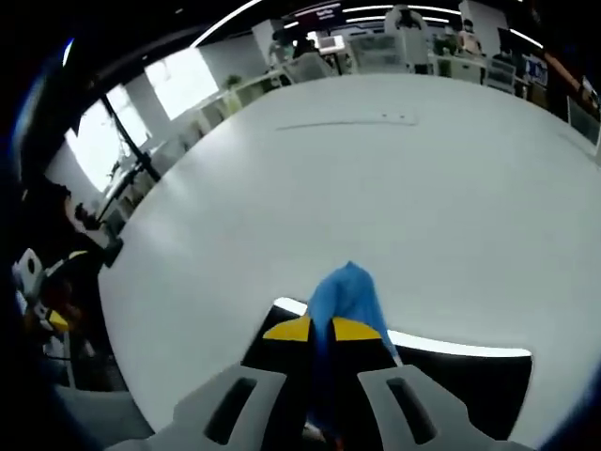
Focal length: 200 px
Operator: Relative to the blue cleaning cloth at 344,291, how far back does point 383,178 sit? Give it in cm. A rough figure will do. Just the number.
Robot: 10
Operator: please estimate depth for the white table at 376,178
Give it in cm. A rough figure will do. Just the number.
Robot: 22
Operator: How far off is point 457,164 from the blue cleaning cloth at 344,291? Give it in cm. A rough figure will do. Just the number.
Robot: 22
Operator: Where along the depth axis is point 239,223, counting from the camera? Give it in cm. A rough figure will do. Just the number.
Robot: 24
